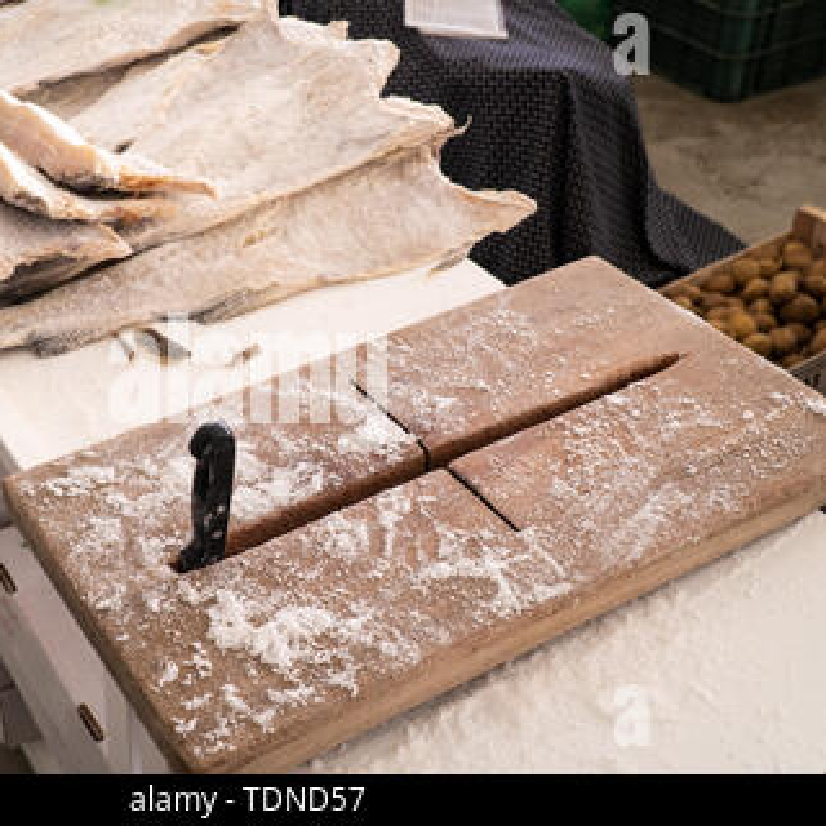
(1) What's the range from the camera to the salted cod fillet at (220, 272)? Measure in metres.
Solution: The salted cod fillet at (220, 272) sits about 1.97 m away.
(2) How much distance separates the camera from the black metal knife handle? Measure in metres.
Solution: Around 1.60 m.
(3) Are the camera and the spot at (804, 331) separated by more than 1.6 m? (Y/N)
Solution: Y.
